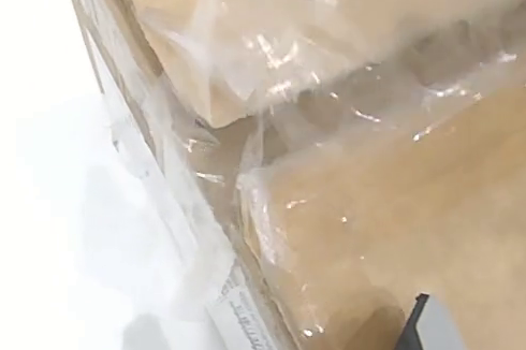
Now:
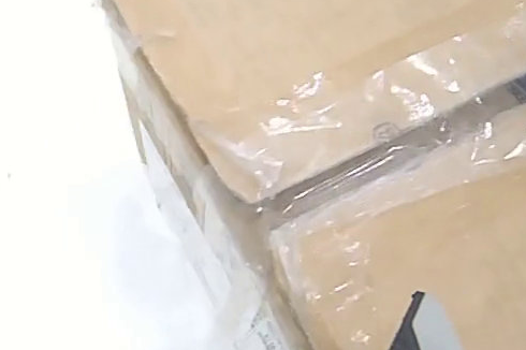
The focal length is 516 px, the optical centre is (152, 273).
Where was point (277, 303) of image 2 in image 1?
[250, 271]
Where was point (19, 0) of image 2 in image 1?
out of view
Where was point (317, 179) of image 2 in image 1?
[311, 99]
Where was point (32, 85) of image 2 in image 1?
out of view
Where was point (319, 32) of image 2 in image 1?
out of view
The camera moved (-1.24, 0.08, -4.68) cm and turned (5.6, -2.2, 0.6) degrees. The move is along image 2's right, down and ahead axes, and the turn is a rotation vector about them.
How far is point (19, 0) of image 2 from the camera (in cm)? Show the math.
Same point in image 1: out of view, so can't triangulate
Estimated depth ≈ 40.1 cm
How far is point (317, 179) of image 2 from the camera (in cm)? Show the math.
Same point in image 1: (311, 99)
Lens distortion: small
Without the rotation = (311, 99) rotated by (-5.6, 2.2, -0.6) degrees = (327, 150)
Parallax in y = 150 − 179 = -29 px
Pixels from centre = 150 − 273 = -123 px
Depth = (focal length × move down − pixels from centre × move ahead) / parallax = (516 × 0.08 − (-123) × (-4.68)) / (-29) = (41.28 − 575.64) / (-29) = -534.36 / (-29) = 18.4 cm
